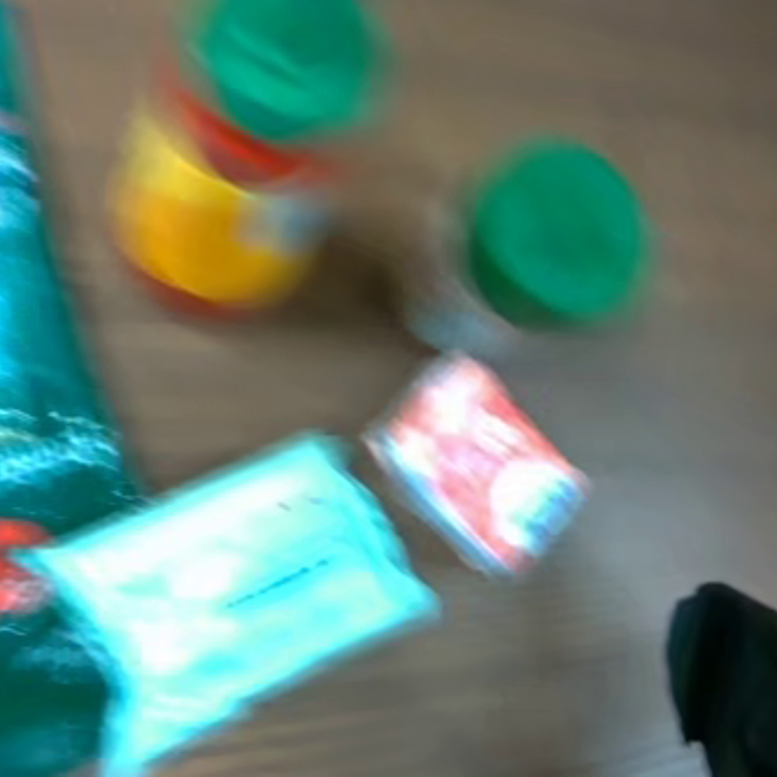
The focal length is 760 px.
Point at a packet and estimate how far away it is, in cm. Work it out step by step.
Position in the image: (485, 478)
Opposite edges: (426, 519), (526, 419)
Apparent size = sqrt((526 - 426)^2 + (519 - 419)^2) = 141 px
Actual size ≈ 5.8 cm
Depth = focal length * actual size / apparent size = 760 * 5.8 / 141 = 31.3 cm
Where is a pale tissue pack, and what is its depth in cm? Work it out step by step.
Position in the image: (247, 580)
Opposite edges: (98, 655), (389, 529)
Apparent size = sqrt((389 - 98)^2 + (655 - 529)^2) = 317 px
Actual size ≈ 11.0 cm
Depth = focal length * actual size / apparent size = 760 * 11.0 / 317 = 26.4 cm
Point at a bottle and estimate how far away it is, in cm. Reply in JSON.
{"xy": [268, 82], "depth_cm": 16.1}
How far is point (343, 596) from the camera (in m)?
0.27
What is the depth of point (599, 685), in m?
0.32
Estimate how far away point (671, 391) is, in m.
0.36
